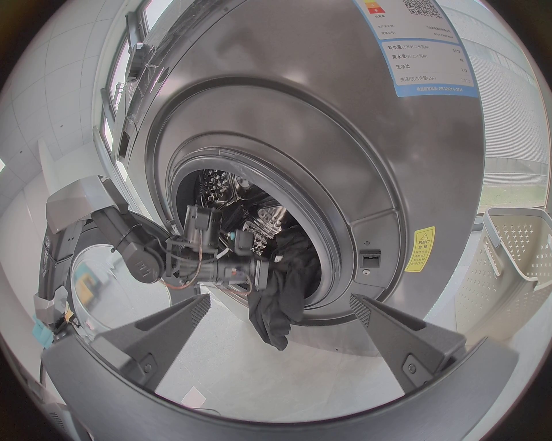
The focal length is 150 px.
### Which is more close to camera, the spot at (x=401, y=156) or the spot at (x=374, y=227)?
the spot at (x=401, y=156)

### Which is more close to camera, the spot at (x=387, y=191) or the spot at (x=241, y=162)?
the spot at (x=387, y=191)

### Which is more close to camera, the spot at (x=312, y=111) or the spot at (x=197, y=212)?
the spot at (x=312, y=111)

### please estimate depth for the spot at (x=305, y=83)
approx. 74 mm

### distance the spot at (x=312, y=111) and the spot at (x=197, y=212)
approx. 183 mm

